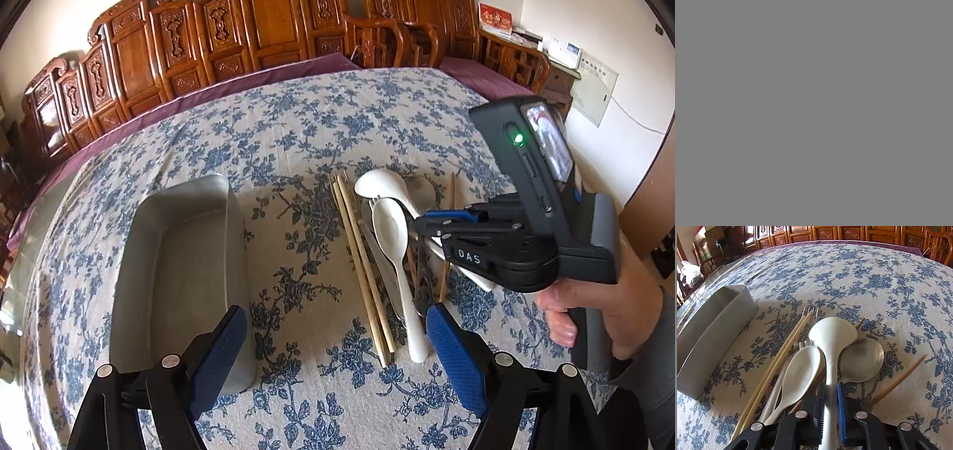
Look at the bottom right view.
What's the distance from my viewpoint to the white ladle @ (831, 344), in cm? About 13.7 cm.
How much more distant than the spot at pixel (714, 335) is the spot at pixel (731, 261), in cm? About 117.1 cm.
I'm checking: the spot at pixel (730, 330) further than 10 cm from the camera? Yes.
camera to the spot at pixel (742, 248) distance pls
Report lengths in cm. About 137.3 cm.
